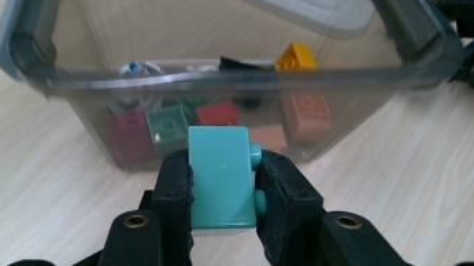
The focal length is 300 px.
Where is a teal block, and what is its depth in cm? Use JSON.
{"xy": [165, 119], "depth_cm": 18.1}
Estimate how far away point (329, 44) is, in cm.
31.6
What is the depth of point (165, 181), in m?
0.08
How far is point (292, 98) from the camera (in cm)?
16.8
